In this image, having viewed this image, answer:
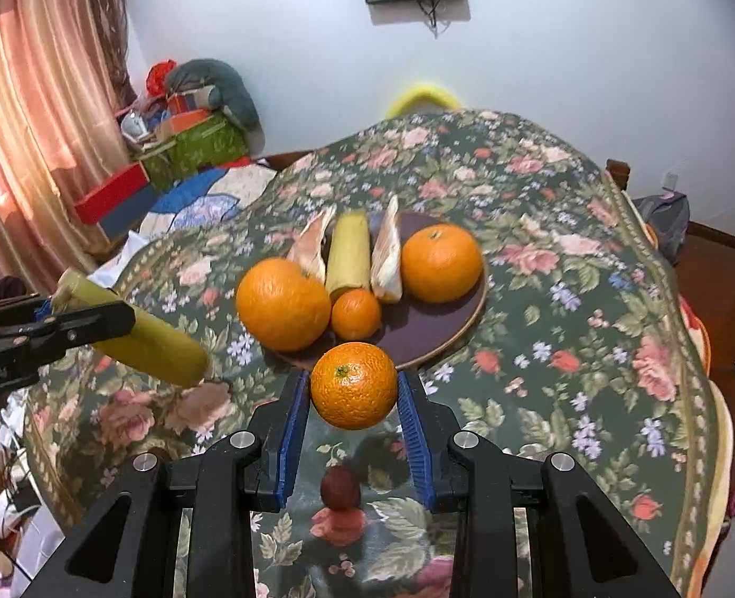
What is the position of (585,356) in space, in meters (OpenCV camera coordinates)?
(0.162, 0.042, 0.201)

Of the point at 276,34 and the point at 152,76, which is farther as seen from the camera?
the point at 152,76

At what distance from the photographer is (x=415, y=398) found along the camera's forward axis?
9.9cm

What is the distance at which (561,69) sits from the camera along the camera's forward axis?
90.9cm

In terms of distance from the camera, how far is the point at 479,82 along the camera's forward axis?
1.095m

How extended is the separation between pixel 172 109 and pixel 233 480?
6.035 feet

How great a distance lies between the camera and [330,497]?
146mm

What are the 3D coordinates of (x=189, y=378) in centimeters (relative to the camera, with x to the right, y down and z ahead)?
(-11.4, 5.1, 18.4)

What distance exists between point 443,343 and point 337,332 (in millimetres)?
73

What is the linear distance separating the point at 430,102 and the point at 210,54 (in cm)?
121.4

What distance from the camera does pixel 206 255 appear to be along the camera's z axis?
1.139 ft

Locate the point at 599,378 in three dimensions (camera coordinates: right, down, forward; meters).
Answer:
(0.164, 0.055, 0.183)

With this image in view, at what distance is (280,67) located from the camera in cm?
126.3

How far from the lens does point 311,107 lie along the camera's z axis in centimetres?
139.4

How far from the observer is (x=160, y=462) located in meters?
0.061

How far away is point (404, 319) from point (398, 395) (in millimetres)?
135

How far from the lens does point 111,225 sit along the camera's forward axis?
835 millimetres

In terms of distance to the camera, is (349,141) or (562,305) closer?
(562,305)

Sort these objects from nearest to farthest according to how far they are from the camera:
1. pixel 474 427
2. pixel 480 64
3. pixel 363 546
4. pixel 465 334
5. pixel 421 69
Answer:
pixel 363 546 → pixel 474 427 → pixel 465 334 → pixel 480 64 → pixel 421 69

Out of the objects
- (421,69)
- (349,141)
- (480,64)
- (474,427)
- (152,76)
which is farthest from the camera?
(152,76)

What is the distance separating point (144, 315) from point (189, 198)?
933 millimetres

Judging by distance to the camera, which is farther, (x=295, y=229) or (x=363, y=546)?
(x=295, y=229)

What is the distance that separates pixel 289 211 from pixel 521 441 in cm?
45.0
